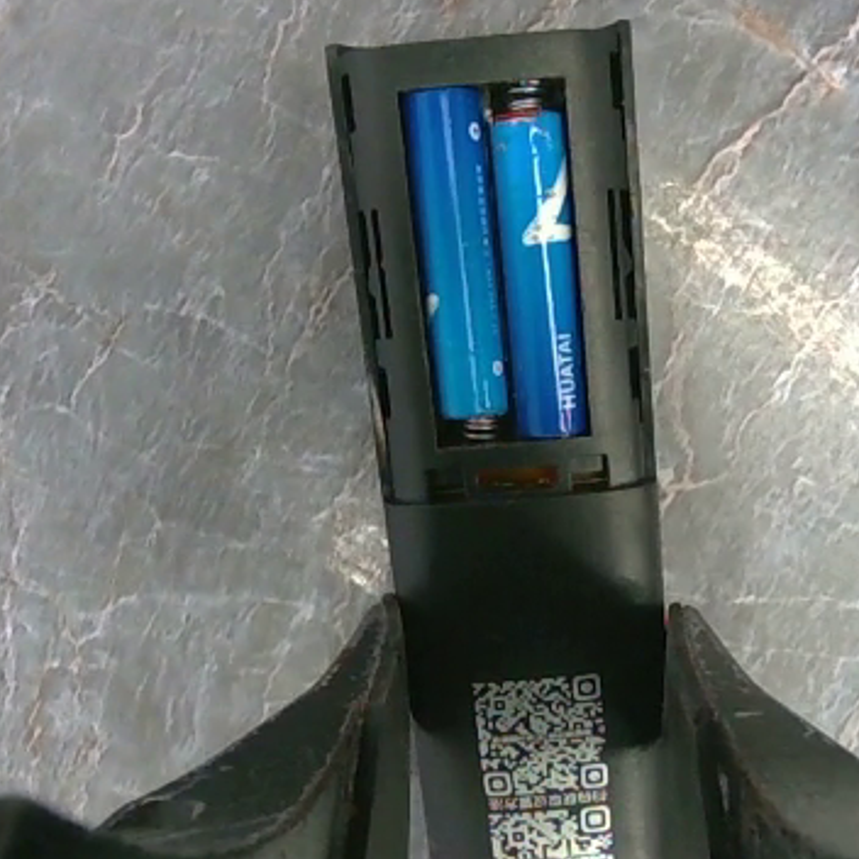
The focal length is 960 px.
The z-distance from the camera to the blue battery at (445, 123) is 12 centimeters.
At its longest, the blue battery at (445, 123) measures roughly 5 centimeters.
